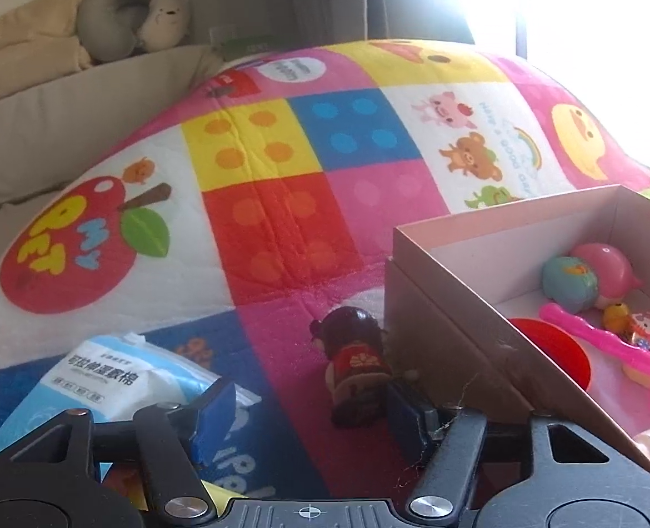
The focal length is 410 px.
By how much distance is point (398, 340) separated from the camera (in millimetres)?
206

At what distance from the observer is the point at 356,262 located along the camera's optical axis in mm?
301

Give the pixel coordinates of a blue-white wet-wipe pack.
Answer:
(113,392)

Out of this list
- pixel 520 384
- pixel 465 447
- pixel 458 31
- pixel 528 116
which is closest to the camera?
pixel 465 447

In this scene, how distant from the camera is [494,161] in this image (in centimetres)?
39.7

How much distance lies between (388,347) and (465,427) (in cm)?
13.2

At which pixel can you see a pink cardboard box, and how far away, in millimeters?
(446, 342), 162 millimeters

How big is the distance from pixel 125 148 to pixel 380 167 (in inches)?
9.06

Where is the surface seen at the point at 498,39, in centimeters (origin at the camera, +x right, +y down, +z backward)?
(125.2, -162.4, -248.3)

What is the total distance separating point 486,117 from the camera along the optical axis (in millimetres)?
421

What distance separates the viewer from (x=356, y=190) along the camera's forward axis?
1.095 ft

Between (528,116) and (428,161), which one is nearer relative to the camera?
(428,161)

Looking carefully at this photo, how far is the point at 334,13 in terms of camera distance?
2.292 feet

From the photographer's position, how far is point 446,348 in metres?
0.163

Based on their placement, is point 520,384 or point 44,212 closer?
point 520,384

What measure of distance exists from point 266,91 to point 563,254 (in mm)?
300

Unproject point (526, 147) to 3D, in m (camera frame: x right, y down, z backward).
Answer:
(0.230, -0.135, -0.423)

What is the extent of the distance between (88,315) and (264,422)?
0.452ft

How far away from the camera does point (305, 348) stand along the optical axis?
22.7cm
